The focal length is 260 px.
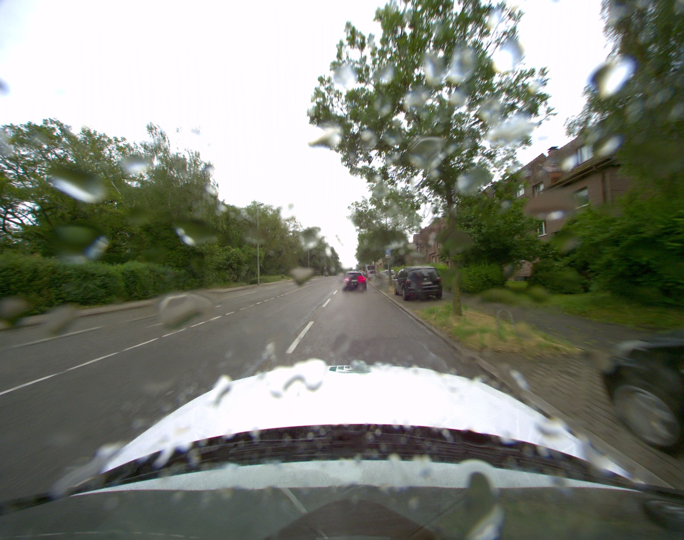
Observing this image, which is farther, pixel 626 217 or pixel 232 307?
pixel 232 307

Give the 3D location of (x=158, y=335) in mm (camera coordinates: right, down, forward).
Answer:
(-4590, 1608, 6247)

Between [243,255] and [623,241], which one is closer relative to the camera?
[623,241]

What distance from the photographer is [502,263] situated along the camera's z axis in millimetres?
13335

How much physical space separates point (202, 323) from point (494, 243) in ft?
41.5

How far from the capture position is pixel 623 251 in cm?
684

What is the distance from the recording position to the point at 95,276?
1316 centimetres

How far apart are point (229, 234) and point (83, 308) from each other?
24023 millimetres

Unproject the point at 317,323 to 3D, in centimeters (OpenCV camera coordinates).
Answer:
(-83, 157, 736)

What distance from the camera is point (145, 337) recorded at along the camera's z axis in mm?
6121

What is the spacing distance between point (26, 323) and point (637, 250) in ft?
62.1

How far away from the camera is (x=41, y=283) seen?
1067 cm

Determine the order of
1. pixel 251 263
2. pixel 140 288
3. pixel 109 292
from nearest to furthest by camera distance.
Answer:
1. pixel 109 292
2. pixel 140 288
3. pixel 251 263

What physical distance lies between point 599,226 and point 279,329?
1009 centimetres

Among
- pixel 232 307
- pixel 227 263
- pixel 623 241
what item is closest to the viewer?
pixel 623 241

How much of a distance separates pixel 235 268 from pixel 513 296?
27.1 meters

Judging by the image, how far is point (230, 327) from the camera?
23.0ft

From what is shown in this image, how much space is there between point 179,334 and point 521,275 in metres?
24.1

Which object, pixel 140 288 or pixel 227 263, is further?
pixel 227 263

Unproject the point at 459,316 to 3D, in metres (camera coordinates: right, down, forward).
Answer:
(3.01, 1.27, 6.85)

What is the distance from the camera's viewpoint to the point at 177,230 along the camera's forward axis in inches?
742

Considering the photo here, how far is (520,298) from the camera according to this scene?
10257mm

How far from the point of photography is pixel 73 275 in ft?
39.8
